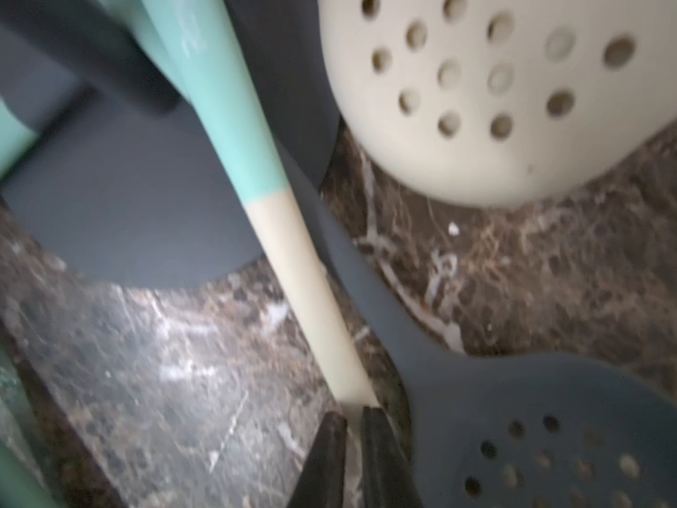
Find the distance between the mint-green handle at (293, 266) and the camera. Don't use digits.
nine centimetres

Tell me how far into the scene the spot at (299, 436) sits, measured from the camera. Don't use digits.
twelve centimetres

What's the camera depth reading for the spot at (671, 503)? Don't use digits.
ten centimetres

What is the distance between the camera and the spot at (137, 123)? Don't use digits.
twelve centimetres

